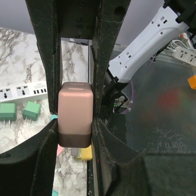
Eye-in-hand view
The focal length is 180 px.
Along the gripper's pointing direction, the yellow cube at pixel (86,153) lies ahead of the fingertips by 112mm.
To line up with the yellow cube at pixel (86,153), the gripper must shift right.
